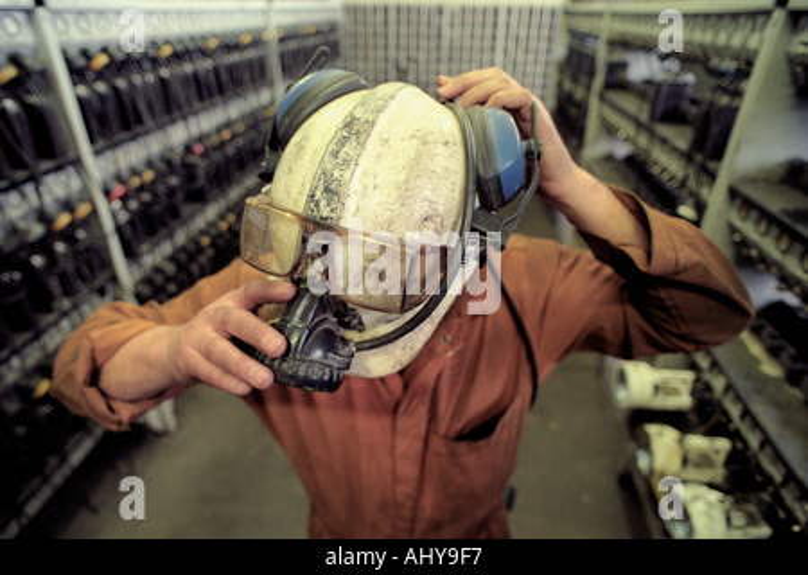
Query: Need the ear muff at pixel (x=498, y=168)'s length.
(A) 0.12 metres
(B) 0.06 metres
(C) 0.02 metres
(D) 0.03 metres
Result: A
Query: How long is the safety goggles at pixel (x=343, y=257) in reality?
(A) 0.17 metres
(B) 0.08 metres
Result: A
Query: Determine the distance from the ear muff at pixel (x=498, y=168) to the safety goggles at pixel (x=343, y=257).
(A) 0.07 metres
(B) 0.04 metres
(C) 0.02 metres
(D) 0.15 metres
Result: D
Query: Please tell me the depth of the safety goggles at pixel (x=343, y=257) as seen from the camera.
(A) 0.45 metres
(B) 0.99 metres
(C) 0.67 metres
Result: A
